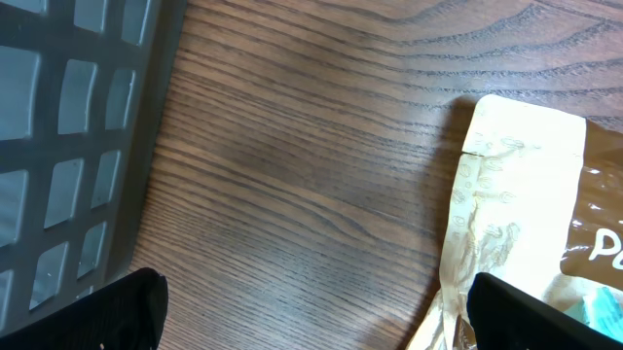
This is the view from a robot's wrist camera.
Let me know the depth of point x=554, y=121. Use centimeters. Tell me briefly. -> I'd say 13 cm.
Tell me which of point x=203, y=252 and point x=283, y=78 is more distant from the lens. Tell me briefly. -> Point x=203, y=252 is the farther one.
How far away from the viewer does point x=293, y=217 sit, in centimeters? Tell me briefly. -> About 18 cm.
I want to know how far point x=108, y=281 is from the camera. Use centimeters. Tell me briefly. -> I'd estimate 18 cm.
